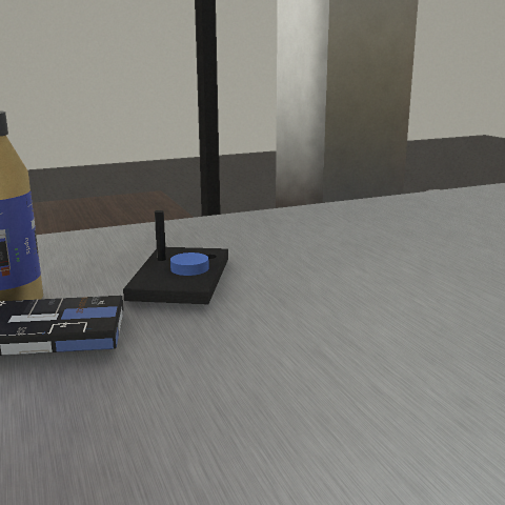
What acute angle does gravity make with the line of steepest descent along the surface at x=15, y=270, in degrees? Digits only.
0
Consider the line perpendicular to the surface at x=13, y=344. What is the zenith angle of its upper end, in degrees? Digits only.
90
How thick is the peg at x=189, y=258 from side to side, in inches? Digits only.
1
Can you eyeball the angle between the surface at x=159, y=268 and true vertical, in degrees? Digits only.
90
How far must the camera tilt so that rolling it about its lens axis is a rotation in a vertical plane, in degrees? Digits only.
19
